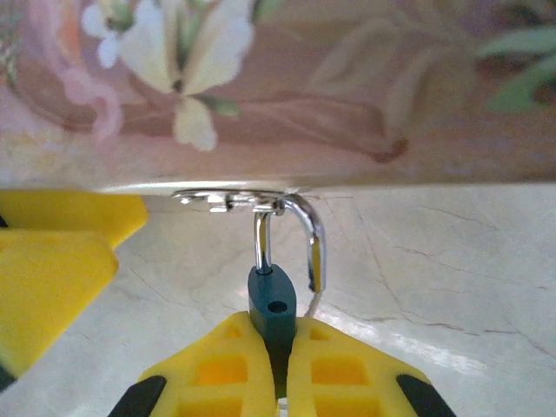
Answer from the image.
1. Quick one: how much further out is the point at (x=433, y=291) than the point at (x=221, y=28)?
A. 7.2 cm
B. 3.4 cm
A
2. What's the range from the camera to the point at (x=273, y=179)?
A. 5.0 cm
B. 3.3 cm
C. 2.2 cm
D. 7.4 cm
A
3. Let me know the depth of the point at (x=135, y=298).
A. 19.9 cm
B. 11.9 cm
A
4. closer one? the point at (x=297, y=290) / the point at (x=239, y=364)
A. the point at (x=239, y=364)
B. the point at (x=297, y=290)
A
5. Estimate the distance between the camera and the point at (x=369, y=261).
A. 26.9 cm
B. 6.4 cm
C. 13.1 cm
C
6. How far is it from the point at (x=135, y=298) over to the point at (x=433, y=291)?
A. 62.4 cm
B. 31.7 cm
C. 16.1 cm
C
